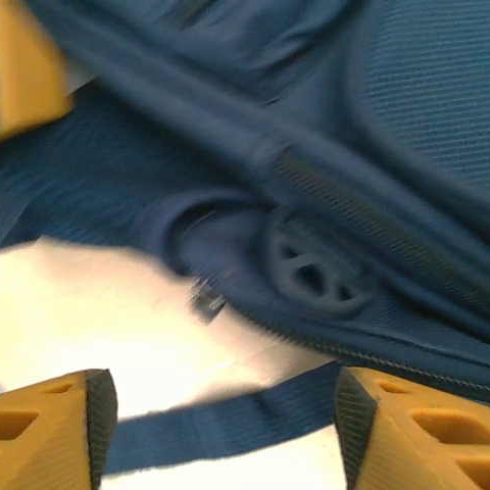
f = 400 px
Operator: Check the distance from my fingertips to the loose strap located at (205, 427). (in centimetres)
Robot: 11.0 cm
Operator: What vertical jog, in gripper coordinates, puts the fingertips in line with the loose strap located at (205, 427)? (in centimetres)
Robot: down 8.9 cm
